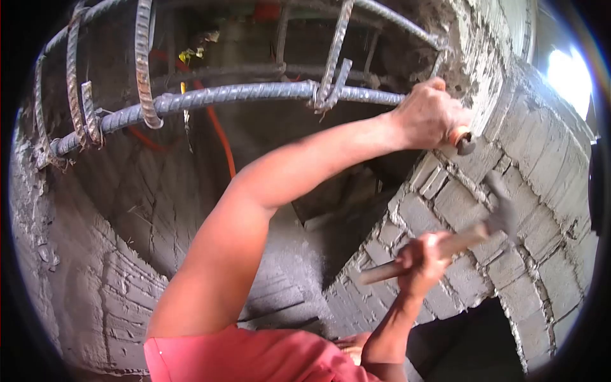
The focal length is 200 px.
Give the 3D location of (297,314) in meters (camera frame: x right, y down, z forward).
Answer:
(-0.085, 1.051, 1.369)

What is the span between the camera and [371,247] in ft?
3.97

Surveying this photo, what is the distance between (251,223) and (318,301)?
2.45 metres

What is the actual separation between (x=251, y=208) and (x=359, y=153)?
0.526 feet

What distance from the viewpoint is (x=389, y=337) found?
10.72 inches

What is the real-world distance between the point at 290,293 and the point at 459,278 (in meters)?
1.51

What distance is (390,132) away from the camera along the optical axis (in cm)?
24.6

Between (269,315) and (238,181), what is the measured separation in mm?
1610

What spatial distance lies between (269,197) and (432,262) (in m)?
0.26

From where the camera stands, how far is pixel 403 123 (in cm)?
23.6

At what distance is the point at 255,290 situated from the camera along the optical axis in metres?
1.70

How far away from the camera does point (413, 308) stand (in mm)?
252

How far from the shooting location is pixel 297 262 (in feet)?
8.43

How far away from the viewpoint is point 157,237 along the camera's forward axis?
0.54 metres

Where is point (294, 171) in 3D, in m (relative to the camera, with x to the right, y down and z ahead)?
(-0.018, -0.022, 0.260)

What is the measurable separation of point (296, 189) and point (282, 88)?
140 mm

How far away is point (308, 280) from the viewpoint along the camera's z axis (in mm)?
2401

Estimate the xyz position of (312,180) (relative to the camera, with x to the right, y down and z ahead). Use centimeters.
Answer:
(0.7, -0.9, 26.8)
